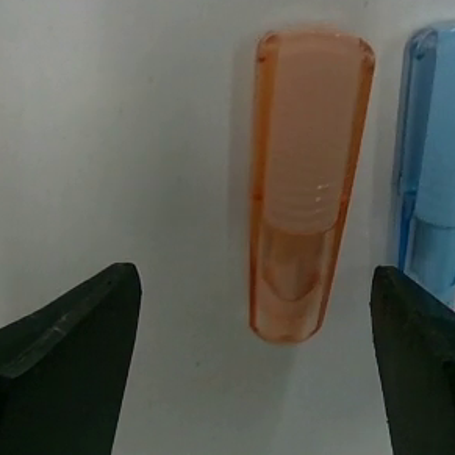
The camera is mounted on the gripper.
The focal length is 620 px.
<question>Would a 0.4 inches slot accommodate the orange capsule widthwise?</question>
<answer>No.</answer>
